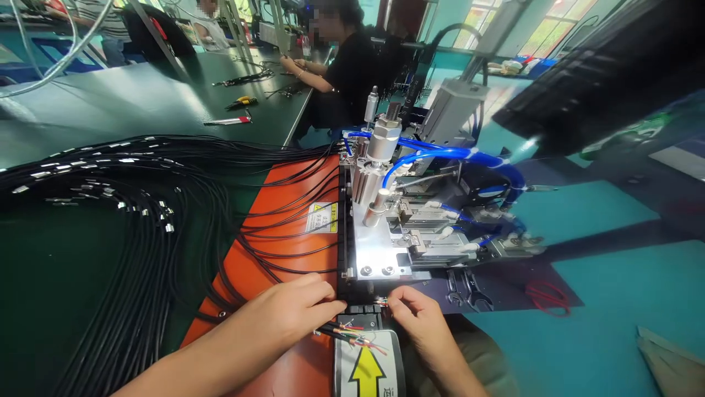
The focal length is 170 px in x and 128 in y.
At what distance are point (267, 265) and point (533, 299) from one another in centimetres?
51.3

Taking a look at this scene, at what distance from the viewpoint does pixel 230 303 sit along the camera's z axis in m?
0.20

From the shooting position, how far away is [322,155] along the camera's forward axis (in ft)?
1.38

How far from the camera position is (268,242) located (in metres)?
0.25

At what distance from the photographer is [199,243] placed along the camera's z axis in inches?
9.95

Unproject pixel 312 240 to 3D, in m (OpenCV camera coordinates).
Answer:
(-0.064, 0.080, 0.261)

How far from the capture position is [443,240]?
0.26m

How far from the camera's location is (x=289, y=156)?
16.08 inches

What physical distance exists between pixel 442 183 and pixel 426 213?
8.4 cm

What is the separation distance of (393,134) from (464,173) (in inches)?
6.97

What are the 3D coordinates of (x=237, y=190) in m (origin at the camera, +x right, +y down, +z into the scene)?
(-0.220, -0.024, 0.324)

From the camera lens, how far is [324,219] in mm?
299

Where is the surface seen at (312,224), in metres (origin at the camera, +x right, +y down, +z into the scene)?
(-0.071, 0.053, 0.290)

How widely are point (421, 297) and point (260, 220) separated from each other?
0.27 m

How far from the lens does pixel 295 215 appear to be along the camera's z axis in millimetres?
302

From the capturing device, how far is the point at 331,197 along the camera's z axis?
0.34m
